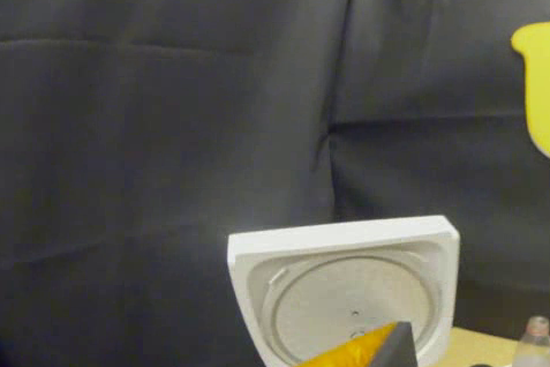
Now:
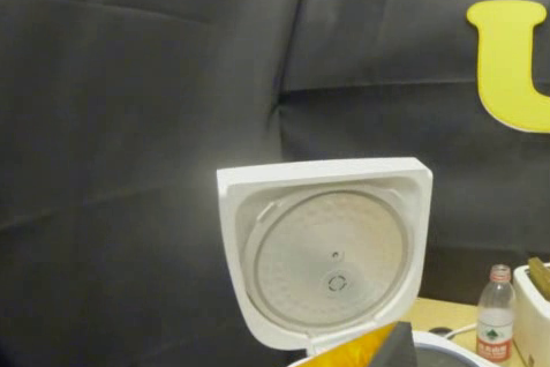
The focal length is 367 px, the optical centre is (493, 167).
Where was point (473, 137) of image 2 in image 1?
[526, 175]
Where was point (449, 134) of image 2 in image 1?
[501, 171]
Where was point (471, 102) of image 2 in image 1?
[521, 137]
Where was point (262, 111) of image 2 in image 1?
[311, 142]
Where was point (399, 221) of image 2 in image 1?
[423, 282]
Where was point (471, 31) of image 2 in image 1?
[517, 59]
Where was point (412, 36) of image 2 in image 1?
[458, 65]
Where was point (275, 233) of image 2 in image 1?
[289, 295]
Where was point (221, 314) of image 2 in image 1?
hidden
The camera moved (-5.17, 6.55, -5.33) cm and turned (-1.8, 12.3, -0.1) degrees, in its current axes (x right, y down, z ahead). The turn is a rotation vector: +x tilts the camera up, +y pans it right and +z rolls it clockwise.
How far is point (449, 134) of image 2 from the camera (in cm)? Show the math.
Match in image 1: (501, 171)
Lens distortion: small
Corrected for the turn = (501, 171) rotated by (1.8, -12.3, 0.1) degrees = (421, 159)
Shift in x = 421 - 449 = -28 px
Pixels from centre = 421 - 493 = -72 px
Depth = (focal length * move right - pixels from centre * move ahead) / shift = (367 * (-5.17) - (-72) * (-5.33)) / (-28) = (-1897.39 - 383.76) / (-28) = -2281.15 / (-28) = 81.5 cm
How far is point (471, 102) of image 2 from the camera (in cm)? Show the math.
Match in image 1: (521, 137)
Lens distortion: too large to triangulate
Estimated depth ≈ 79.7 cm
